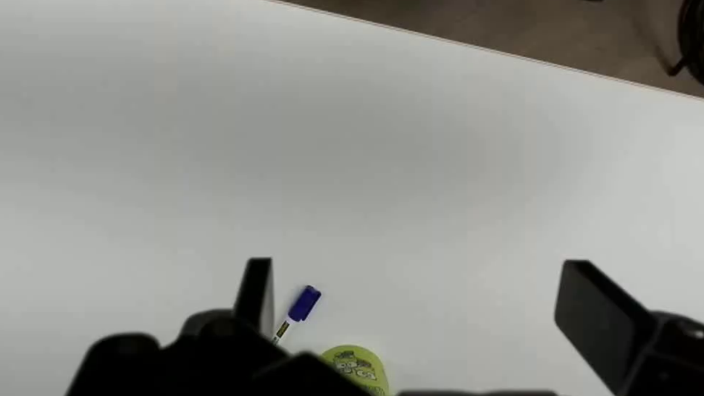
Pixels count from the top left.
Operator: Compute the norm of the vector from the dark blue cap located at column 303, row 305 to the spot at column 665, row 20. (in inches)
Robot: 48.3 inches
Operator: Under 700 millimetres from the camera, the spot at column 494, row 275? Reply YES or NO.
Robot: YES
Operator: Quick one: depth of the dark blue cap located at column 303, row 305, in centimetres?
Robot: 54.4 centimetres
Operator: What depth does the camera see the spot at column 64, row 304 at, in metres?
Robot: 0.548 metres
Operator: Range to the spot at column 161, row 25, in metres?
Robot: 0.478 metres
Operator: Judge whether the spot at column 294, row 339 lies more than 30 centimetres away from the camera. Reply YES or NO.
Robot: YES
